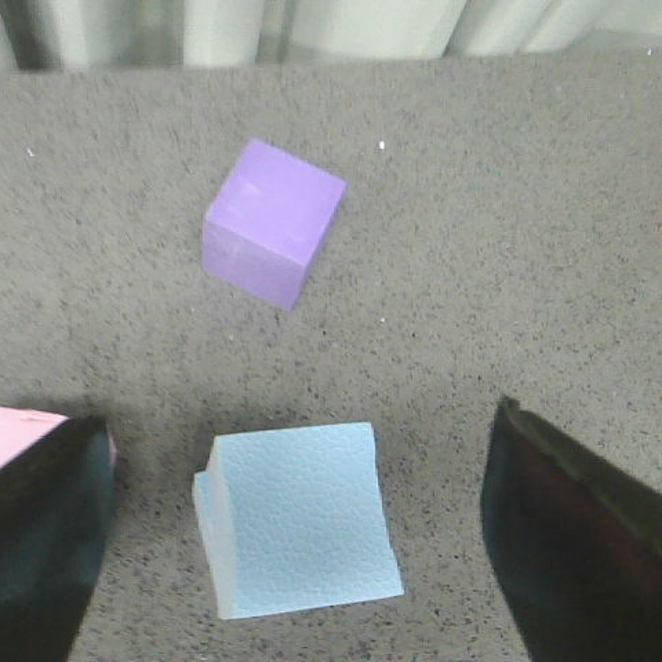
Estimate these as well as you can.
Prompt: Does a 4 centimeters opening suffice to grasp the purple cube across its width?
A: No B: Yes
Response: A

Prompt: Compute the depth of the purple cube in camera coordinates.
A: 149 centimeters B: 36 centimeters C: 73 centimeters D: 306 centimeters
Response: B

